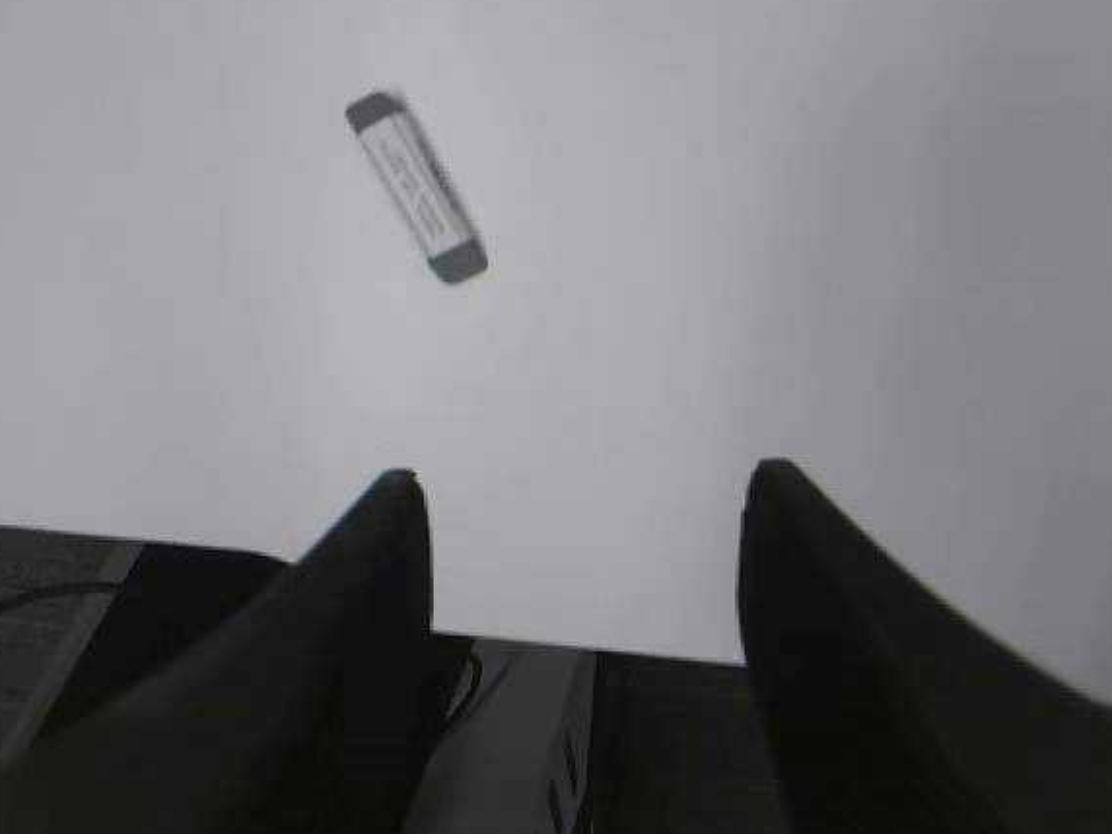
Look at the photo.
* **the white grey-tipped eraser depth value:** 11.6 inches
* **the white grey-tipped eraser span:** 2.5 inches
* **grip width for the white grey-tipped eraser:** 0.8 inches
